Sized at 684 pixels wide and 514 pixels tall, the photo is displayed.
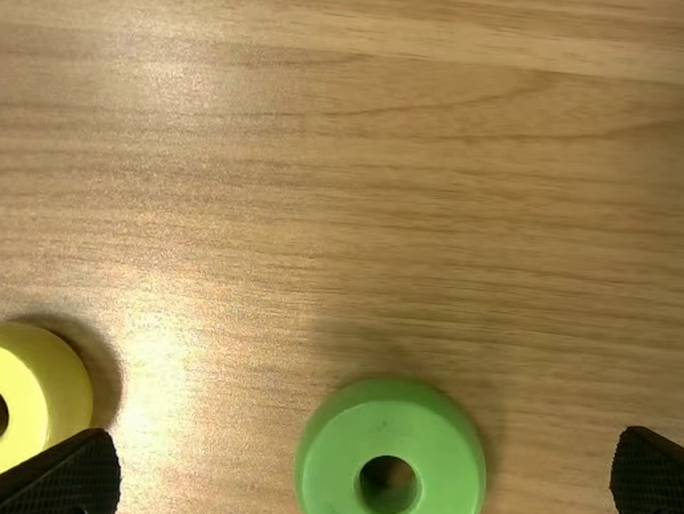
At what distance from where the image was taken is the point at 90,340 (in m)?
0.161

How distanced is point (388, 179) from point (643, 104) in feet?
0.245

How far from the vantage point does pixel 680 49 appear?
14.1cm

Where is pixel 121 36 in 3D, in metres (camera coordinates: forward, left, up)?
(0.157, 0.066, 0.066)

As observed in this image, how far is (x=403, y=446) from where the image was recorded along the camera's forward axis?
5.20 inches

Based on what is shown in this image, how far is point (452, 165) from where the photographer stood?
0.148 m

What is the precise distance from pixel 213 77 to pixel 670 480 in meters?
0.146

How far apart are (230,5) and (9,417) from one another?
13.2 cm

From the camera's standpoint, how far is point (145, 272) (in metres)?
0.158

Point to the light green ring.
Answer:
(331,480)

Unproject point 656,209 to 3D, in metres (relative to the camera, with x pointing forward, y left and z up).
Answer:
(0.142, -0.089, 0.014)

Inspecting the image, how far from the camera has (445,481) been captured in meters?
0.131

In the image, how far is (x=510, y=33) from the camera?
0.145m

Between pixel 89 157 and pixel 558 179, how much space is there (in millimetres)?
139

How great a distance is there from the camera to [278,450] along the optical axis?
156 millimetres
